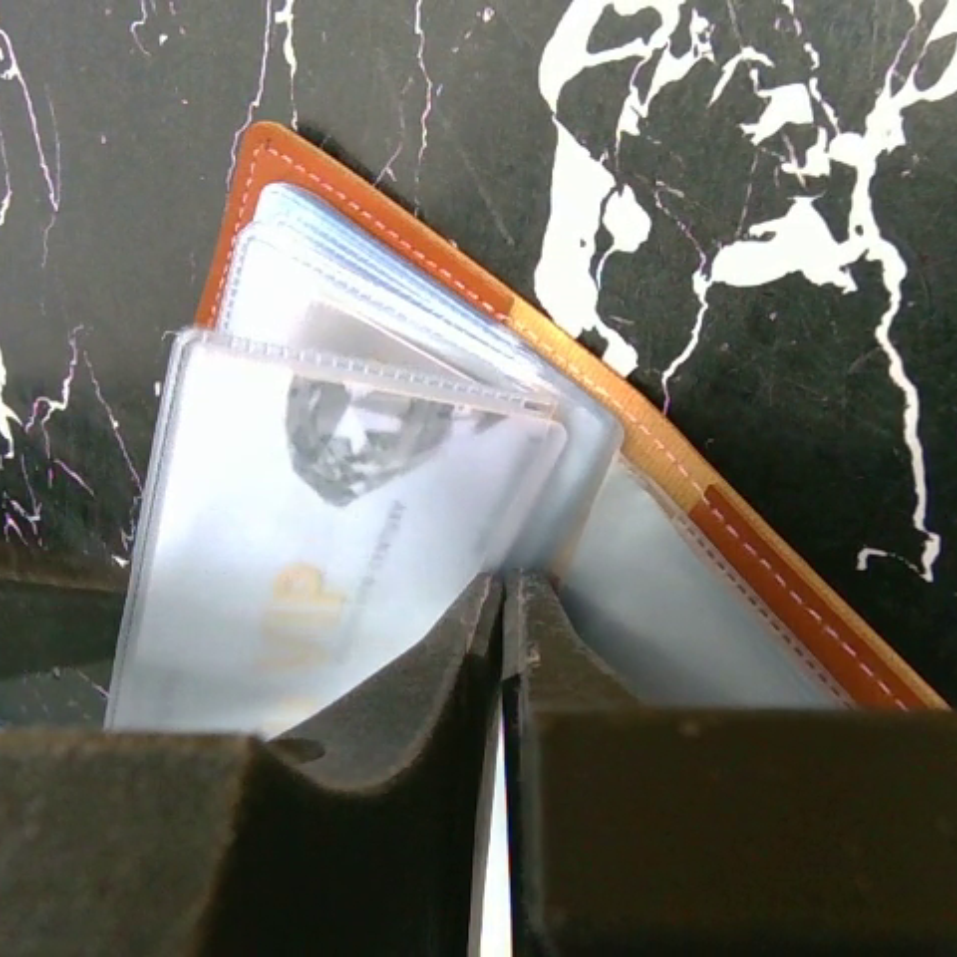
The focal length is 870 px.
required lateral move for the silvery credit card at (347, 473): left
